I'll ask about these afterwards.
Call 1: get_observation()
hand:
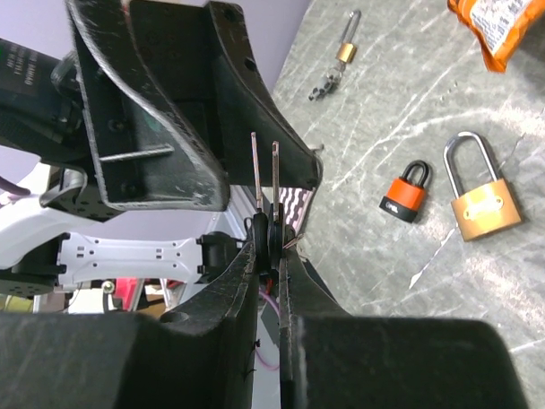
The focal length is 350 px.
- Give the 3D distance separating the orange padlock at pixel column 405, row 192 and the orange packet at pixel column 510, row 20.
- 19.1cm
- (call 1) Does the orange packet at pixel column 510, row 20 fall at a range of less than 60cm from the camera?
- yes
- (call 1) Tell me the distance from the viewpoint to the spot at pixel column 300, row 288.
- 9.3cm
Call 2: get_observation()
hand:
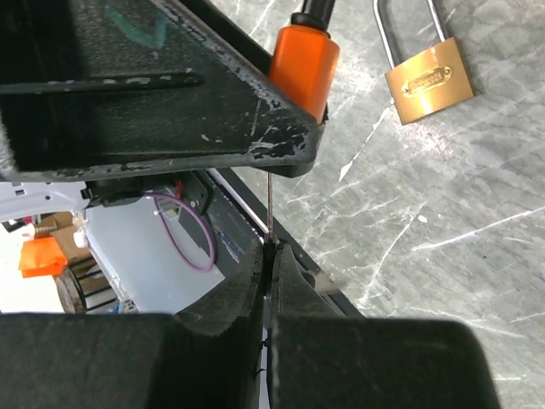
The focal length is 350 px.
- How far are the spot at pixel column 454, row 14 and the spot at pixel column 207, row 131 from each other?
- 24.3cm
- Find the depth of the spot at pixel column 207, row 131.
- 9.8cm
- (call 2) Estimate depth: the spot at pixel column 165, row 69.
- 9.4cm
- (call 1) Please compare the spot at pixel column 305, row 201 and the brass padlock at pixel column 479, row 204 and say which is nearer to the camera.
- the brass padlock at pixel column 479, row 204
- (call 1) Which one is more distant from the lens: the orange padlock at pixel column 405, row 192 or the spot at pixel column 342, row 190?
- the spot at pixel column 342, row 190
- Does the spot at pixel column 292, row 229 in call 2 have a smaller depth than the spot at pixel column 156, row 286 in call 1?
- yes
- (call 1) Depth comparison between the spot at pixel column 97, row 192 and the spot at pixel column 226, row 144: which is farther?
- the spot at pixel column 97, row 192
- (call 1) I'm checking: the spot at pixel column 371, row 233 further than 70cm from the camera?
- no
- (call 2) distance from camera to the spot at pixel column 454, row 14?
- 24.9cm
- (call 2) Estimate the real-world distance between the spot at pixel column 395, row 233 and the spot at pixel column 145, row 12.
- 29.1cm
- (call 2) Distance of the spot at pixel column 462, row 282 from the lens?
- 29.5cm
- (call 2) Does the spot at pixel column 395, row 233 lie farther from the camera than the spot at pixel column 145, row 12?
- yes
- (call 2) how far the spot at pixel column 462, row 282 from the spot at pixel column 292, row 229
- 19.2cm
